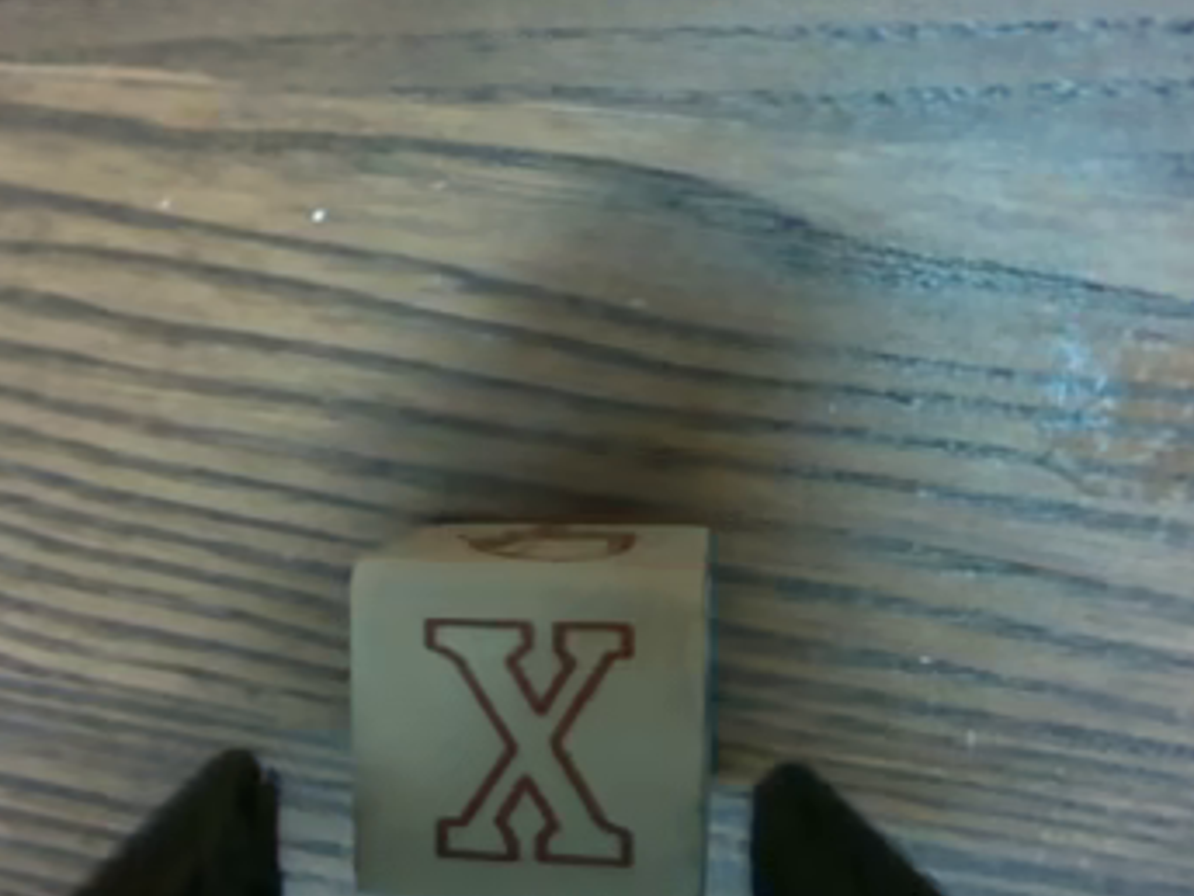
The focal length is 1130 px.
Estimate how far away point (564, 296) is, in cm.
12.6
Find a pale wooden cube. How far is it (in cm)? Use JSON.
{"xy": [532, 630], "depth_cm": 9.1}
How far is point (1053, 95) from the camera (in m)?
0.12
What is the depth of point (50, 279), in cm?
13.6
